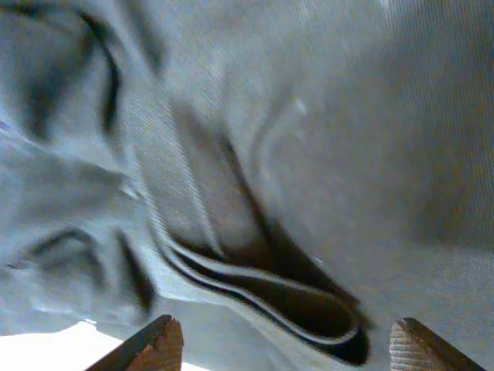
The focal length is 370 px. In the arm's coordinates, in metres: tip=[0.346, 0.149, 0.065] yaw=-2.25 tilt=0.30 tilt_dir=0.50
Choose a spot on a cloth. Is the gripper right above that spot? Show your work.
Cloth: at (292, 171)
Where the gripper would land: (323, 250)
Gap right in the image ≈ -0.012 m
Gap up in the image ≈ 0.031 m
Image right, in the arm's axes = (cos(yaw), sin(yaw)) = (cos(-2.25), sin(-2.25)) = (-0.628, -0.778)
Image up, in the arm's axes = (-sin(yaw), cos(yaw)) = (0.778, -0.628)
Move = gap right × image right + gap up × image up = -0.012 × (-0.628, -0.778) + 0.031 × (0.778, -0.628) = (0.032, -0.010) m
New position = tip + move = (0.346, 0.149) + (0.032, -0.010) = (0.378, 0.139) m
Distance to move = √(0.032² + (-0.010)²) = 0.034 m
Lined up (within 0.02 m)? 0.034 ≥ 0.02, so no
